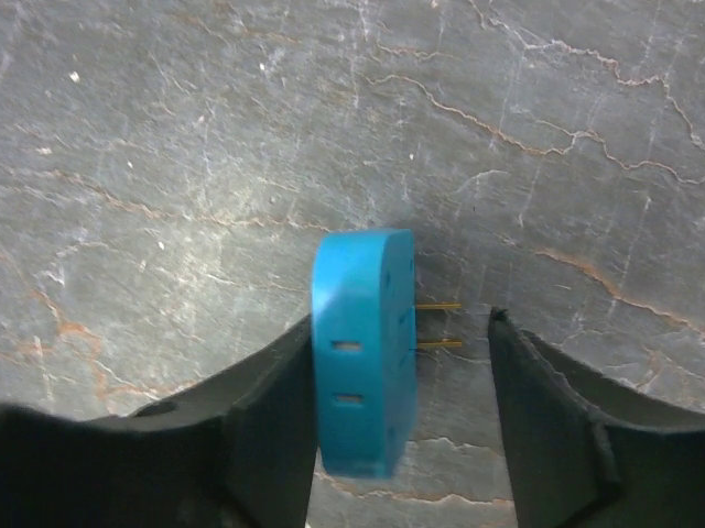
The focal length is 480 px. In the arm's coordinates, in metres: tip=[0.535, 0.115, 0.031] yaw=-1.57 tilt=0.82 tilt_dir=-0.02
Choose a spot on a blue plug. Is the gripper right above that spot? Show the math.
Blue plug: pixel (364, 338)
Spot straight below the gripper: (410, 318)
Gap right in the image ≈ -0.012 m
Gap up in the image ≈ 0.003 m
Image right, in the arm's axes = (cos(yaw), sin(yaw)) = (cos(-1.57), sin(-1.57)) = (0.001, -1.000)
Image up, in the arm's axes = (-sin(yaw), cos(yaw)) = (1.000, 0.001)
Move = gap right · image right + gap up · image up = -0.012 · (0.001, -1.000) + 0.003 · (1.000, 0.001) = (0.003, 0.012) m
New position = tip + move = (0.535, 0.115) + (0.003, 0.012) = (0.538, 0.127) m
Distance to move = √(0.003² + 0.012²) = 0.012 m
Lined up (within 0.02 m)? 0.012 < 0.02, so yes
